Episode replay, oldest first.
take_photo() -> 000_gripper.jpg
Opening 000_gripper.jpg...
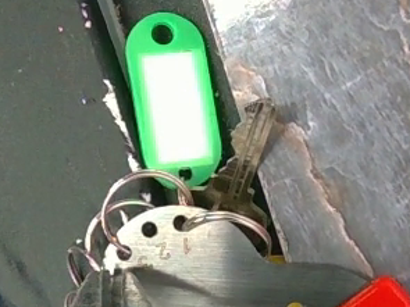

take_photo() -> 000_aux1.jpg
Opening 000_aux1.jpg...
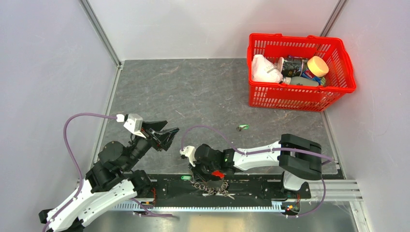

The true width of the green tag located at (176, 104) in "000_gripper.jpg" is 2.2 centimeters.
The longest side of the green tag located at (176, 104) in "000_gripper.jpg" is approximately 4.4 centimeters.
